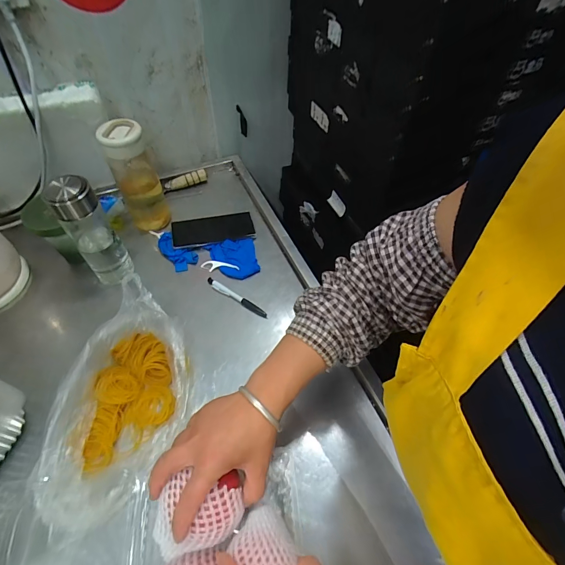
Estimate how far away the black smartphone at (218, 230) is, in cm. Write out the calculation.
Edge pixels: (171, 236), (253, 225)
True span across the view ≈ 16.3 cm
Apparent span = √((253 - 171)² + (236 - 225)²) = 83 px
Focal length ≈ 340 px
Depth = focal length × true span / apparent span = 340 × 16.3 / 83 = 66.8 cm
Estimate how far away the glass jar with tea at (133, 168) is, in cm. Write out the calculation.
Edge pixels: (112, 119), (161, 230)
True span across the view ≈ 22.1 cm
Apparent span = √((161 - 112)² + (230 - 119)²) = 121 px
Depth = focal length × true span / apparent span = 340 × 22.1 / 121 = 62.1 cm
